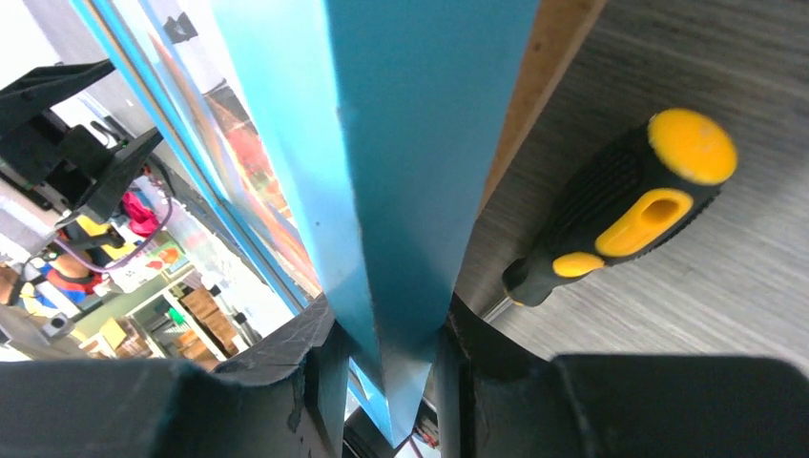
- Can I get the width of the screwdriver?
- 0.028 m.
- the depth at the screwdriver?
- 0.096 m.
